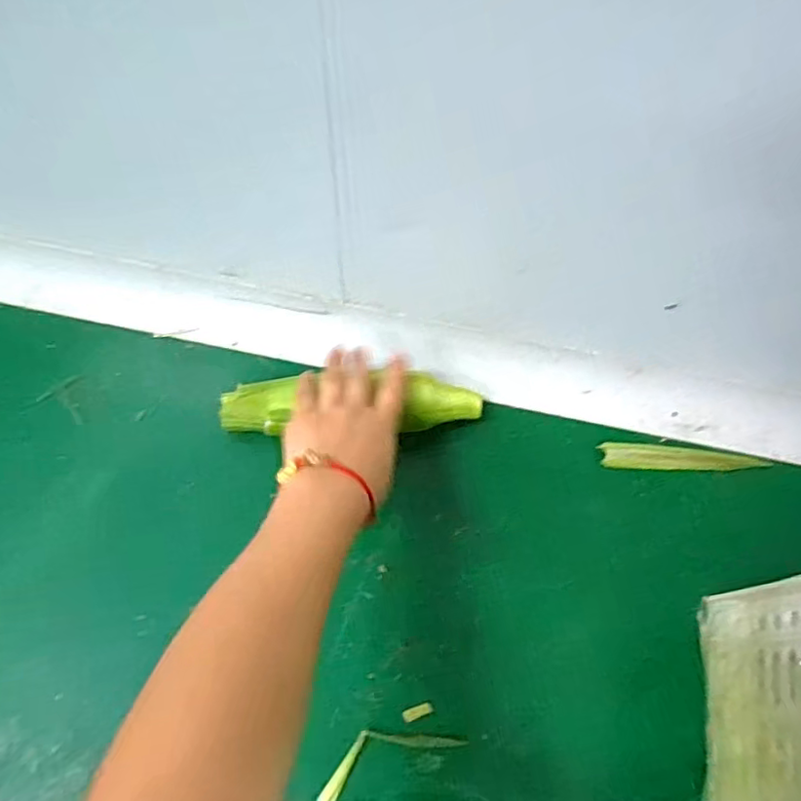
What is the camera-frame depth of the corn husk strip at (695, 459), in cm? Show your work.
Opposite edges: (601, 454), (771, 463)
Actual size parallel to the image plane ≈ 15.6 cm
Apparent size = √((771 - 601)² + (463 - 454)²) = 170 px
Focal length ≈ 590 px
Distance = focal length × actual size / apparent size = 590 × 15.6 / 170 = 54.1 cm
